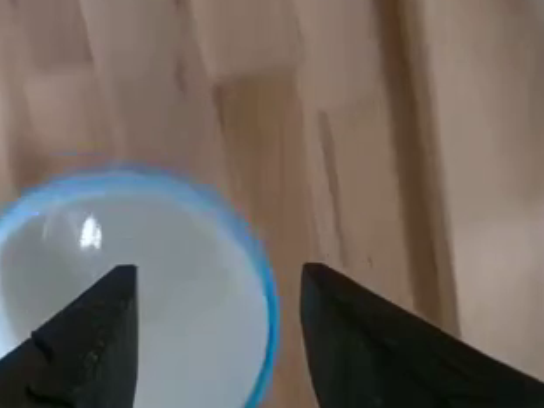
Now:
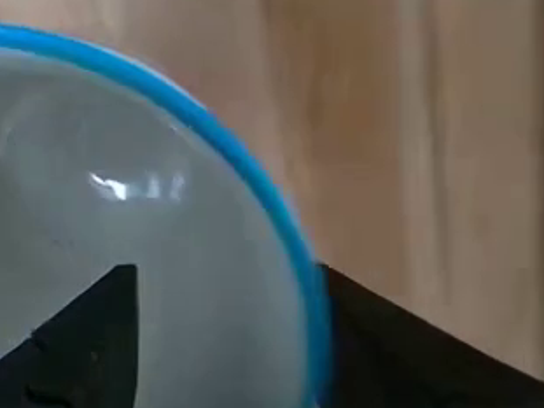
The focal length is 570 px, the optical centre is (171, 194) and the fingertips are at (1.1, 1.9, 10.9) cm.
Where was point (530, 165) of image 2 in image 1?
[397, 220]
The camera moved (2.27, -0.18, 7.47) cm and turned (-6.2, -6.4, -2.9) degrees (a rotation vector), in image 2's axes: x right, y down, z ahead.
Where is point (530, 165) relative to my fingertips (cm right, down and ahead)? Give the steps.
Match in image 1: (397, 220)
Lens distortion: too large to triangulate
Depth ≈ 17.4 cm
Right of the camera = (x - centre x) * depth / focal length = (530 - 171) * 17.4 / 570 = 11.0 cm
Down from the camera = (y - centre y) * depth / focal length = (165 - 194) * 17.4 / 570 = -0.9 cm
Offset = (right, down, depth) - fingertips = (11.0, -0.9, 17.4) - (1.1, 1.9, 10.9) = (9.9, -2.8, 6.5) cm
Would closing now pinch that exact spot? no
